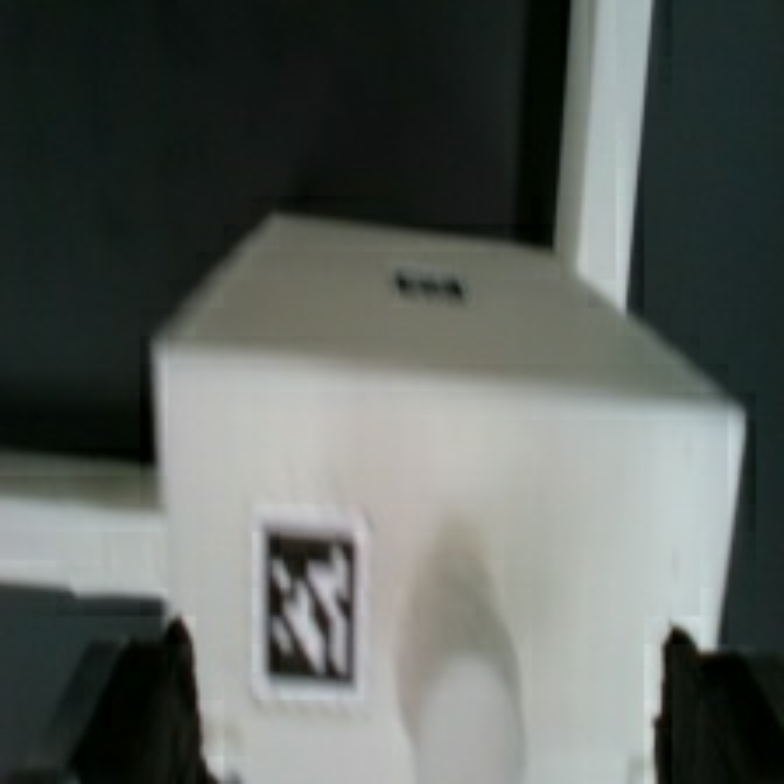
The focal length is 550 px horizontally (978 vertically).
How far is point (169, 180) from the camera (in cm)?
23.4
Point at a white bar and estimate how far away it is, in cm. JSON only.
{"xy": [614, 159], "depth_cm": 20.5}
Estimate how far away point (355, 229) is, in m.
0.232
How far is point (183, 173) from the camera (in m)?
0.234
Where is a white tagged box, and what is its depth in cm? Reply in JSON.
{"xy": [421, 421], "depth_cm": 11.1}
